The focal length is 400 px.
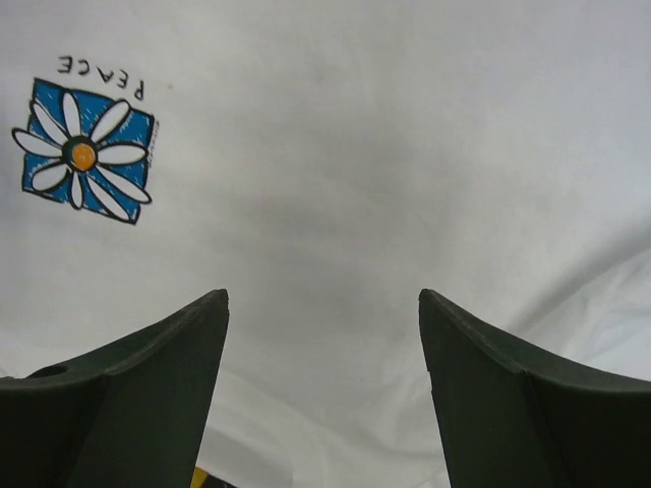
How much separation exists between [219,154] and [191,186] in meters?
0.026

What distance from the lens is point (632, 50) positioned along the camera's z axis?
18.2 cm

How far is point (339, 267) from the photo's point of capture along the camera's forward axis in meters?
0.236

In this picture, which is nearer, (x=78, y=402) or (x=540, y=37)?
(x=78, y=402)

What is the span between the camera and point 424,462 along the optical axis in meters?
0.275

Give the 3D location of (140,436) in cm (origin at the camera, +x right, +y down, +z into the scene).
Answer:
(-3.8, 3.8, 8.1)

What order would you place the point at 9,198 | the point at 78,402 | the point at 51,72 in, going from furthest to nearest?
the point at 9,198 > the point at 51,72 > the point at 78,402

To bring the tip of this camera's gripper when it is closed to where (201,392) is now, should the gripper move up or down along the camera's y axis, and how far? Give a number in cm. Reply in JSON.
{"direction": "down", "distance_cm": 2.4}

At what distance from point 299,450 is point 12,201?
253mm

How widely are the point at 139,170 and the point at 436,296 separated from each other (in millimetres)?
185

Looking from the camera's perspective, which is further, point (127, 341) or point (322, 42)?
point (322, 42)

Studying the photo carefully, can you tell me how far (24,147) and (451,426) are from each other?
0.890 feet

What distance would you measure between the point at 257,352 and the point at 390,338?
8.7 cm

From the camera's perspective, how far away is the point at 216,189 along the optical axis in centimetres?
23.0

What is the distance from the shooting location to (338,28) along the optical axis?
0.195 meters

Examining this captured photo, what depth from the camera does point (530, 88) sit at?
19.3cm

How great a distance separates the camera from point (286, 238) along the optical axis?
0.234 meters

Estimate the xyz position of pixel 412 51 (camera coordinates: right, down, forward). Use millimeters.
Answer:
(42, -96, 194)

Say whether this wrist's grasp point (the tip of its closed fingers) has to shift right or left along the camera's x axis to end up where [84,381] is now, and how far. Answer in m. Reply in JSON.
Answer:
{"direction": "left", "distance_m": 0.038}

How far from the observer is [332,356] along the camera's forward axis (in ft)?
0.841

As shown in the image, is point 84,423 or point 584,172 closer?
point 84,423

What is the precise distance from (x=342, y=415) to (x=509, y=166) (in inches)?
7.43

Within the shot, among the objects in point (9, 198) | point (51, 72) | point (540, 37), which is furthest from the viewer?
point (9, 198)

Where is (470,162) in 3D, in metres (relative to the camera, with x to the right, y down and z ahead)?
(0.075, -0.045, 0.207)

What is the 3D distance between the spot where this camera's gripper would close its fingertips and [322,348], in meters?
0.115

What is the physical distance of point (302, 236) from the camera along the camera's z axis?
0.762 feet

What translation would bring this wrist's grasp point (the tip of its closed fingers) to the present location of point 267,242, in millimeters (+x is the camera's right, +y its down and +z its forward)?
(-33, -23, 87)
